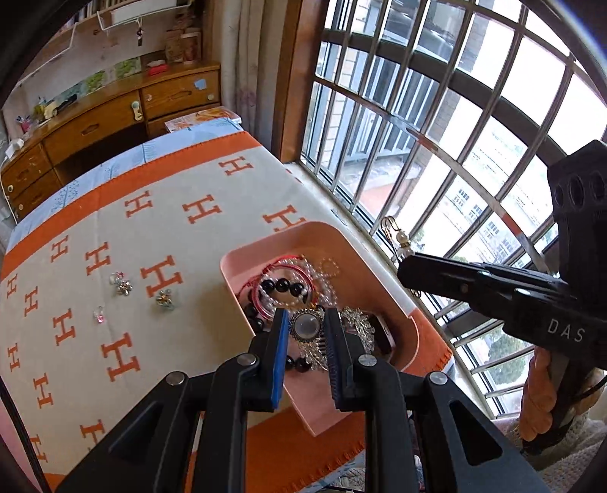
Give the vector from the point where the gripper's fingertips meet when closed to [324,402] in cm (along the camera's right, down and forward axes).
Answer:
(2.1, 10.1, 5.6)

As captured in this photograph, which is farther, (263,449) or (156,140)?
(156,140)

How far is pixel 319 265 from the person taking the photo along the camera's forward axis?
269 mm

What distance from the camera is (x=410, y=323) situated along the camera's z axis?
0.644ft

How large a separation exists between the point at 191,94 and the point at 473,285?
106.4cm

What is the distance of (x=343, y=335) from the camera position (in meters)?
0.10

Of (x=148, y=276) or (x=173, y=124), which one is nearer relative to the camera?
(x=148, y=276)

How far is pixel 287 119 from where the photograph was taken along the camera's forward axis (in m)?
0.78

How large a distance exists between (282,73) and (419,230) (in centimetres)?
70.7

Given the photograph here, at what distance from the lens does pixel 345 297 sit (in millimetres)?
249

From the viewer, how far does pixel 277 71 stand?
0.66 m

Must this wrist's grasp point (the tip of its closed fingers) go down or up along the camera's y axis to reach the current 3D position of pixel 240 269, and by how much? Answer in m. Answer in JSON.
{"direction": "up", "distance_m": 0.022}

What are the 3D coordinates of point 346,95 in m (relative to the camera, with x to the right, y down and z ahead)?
(0.136, -0.492, 0.577)

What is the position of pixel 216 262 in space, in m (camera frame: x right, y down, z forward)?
(-0.099, 0.006, 0.258)

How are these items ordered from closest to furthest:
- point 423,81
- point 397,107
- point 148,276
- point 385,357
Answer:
point 385,357
point 148,276
point 423,81
point 397,107

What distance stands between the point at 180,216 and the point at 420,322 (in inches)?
13.34

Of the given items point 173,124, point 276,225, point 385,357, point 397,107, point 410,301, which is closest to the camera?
point 385,357

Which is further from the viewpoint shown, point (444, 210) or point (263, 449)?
point (444, 210)

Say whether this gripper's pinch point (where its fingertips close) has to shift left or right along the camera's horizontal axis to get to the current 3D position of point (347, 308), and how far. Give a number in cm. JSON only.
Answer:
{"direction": "right", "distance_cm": 4.4}

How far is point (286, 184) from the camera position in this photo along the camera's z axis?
0.35m

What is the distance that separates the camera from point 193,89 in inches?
27.26

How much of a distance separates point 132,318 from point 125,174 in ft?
0.96

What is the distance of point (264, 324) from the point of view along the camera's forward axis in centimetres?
21.8

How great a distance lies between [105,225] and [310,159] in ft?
2.80

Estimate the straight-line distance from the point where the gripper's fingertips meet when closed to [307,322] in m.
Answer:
0.006

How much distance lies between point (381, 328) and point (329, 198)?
2.365 ft

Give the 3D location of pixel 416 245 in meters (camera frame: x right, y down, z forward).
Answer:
(0.331, -0.033, 0.620)
